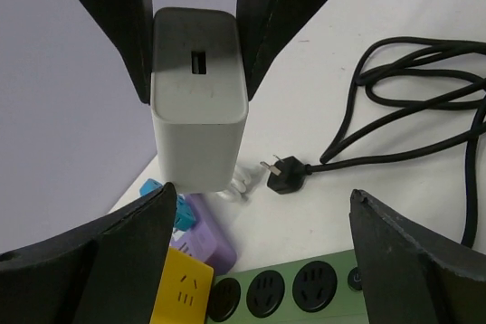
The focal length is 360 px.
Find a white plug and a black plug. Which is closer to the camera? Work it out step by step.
White plug: at (198, 79), depth ≈ 11.9 cm
Black plug: at (289, 174), depth ≈ 35.5 cm
Compare the depths: 11.9 < 35.5
Closer to the camera: white plug
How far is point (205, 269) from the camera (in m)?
0.314
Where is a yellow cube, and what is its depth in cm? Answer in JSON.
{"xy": [178, 317], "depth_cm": 27.6}
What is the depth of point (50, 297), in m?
0.069
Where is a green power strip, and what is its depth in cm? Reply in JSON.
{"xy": [345, 312], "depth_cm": 22.8}
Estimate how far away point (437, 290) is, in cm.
7.0
